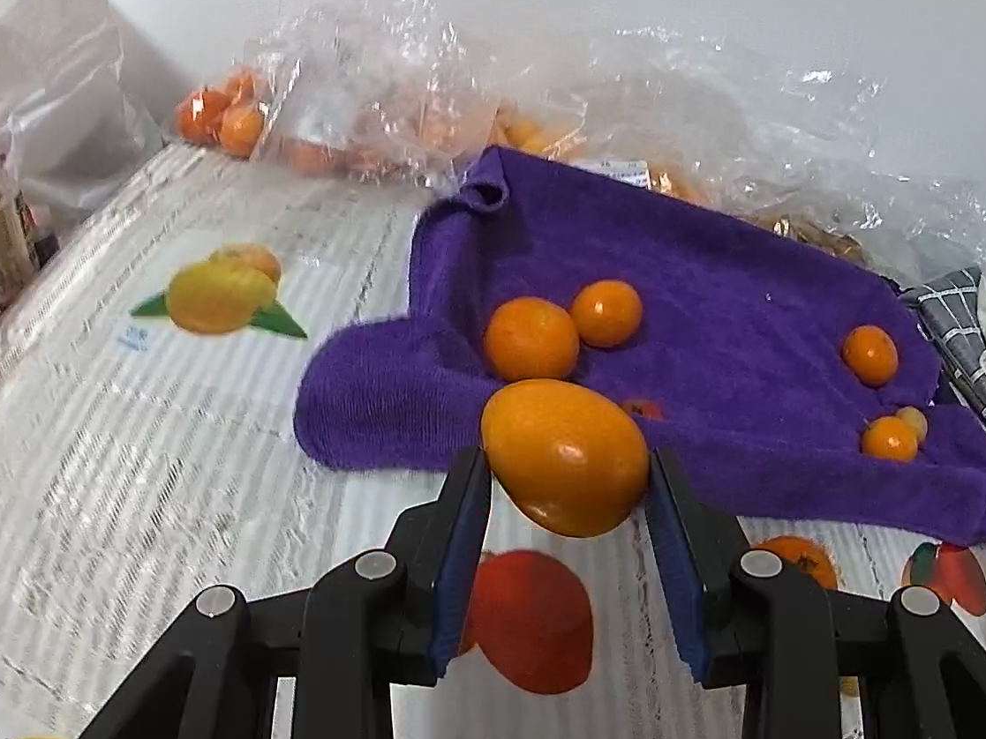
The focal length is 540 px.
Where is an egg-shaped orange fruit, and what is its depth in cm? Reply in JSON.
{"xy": [565, 458], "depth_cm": 10.7}
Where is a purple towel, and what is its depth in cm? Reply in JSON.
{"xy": [715, 276], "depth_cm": 36.0}
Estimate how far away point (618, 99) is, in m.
0.36
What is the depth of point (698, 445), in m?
0.19
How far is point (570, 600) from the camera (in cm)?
16.7
